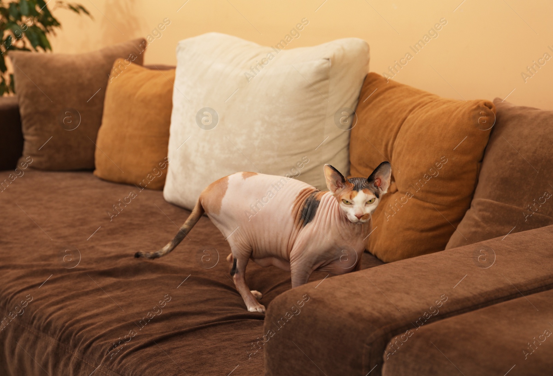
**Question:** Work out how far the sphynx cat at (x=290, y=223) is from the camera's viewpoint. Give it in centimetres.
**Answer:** Approx. 154.7 cm.

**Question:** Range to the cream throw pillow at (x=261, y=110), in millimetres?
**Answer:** Approx. 1998 mm.

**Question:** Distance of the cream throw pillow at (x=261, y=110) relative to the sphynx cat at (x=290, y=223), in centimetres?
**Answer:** Approx. 53.1 cm.

